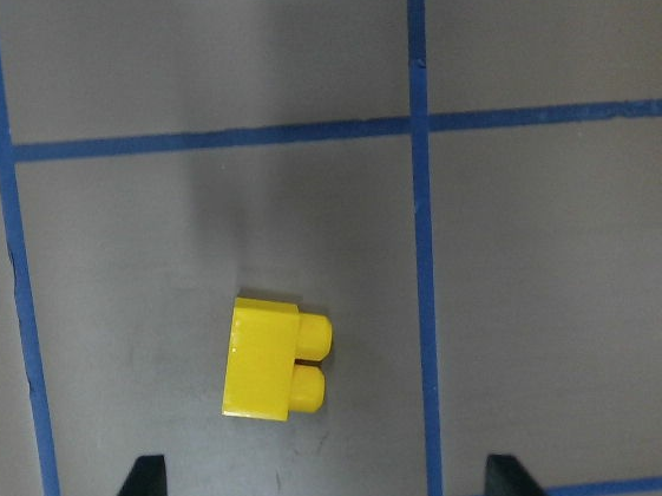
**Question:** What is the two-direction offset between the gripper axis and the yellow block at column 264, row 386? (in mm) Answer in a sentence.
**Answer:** The gripper should go 26 millimetres to the left and 22 millimetres down.

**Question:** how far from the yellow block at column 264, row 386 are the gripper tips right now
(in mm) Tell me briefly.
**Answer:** 141 millimetres, roughly.

